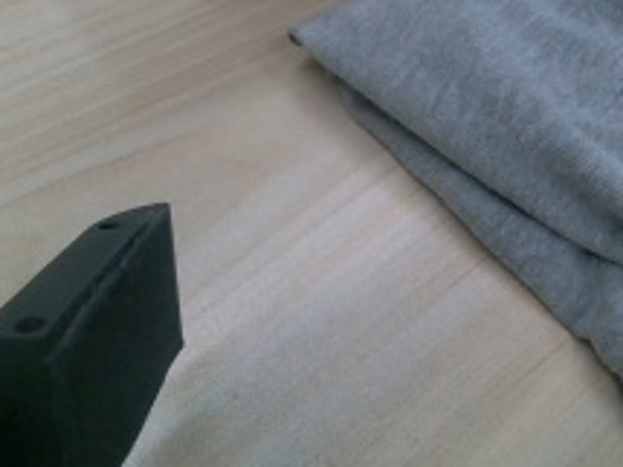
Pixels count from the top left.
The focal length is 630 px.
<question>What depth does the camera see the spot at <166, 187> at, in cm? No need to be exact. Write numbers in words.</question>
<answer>Fifteen centimetres</answer>
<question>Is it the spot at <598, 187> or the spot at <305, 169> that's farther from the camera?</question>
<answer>The spot at <305, 169></answer>
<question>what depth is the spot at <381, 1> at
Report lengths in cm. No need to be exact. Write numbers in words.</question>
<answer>Fifteen centimetres</answer>
